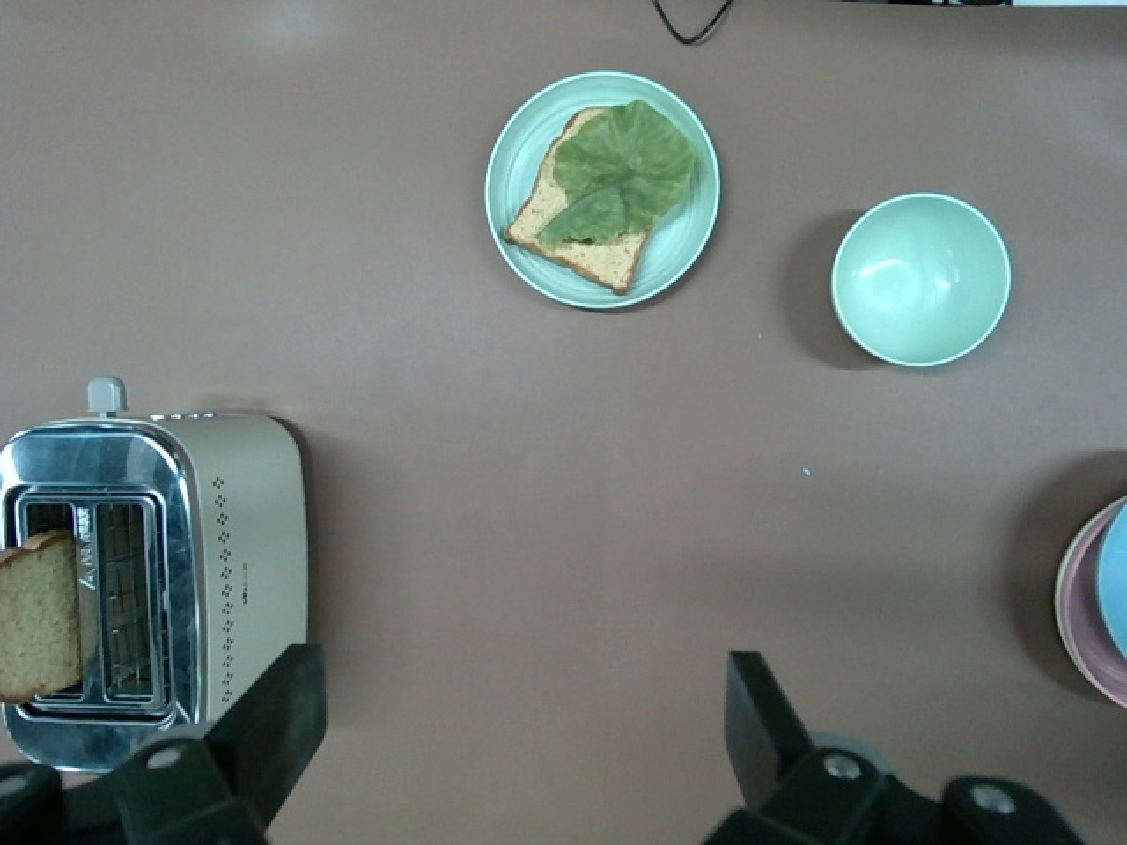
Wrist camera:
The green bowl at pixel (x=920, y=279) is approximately 132 mm in width.
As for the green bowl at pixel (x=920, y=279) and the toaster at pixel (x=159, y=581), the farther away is the green bowl.
